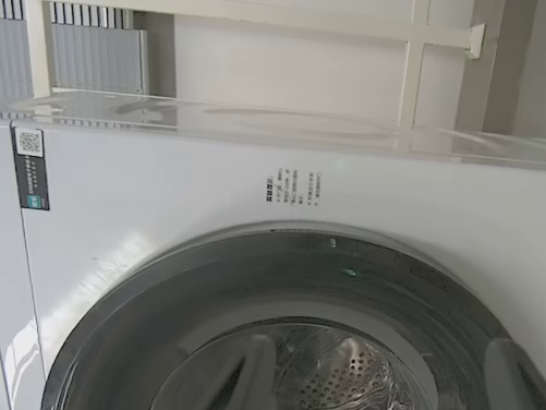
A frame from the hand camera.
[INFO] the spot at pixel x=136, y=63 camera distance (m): 1.19
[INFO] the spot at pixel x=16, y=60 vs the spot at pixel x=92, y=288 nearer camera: spot at pixel x=92, y=288
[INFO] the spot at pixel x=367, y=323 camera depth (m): 0.45
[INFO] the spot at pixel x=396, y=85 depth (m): 1.22
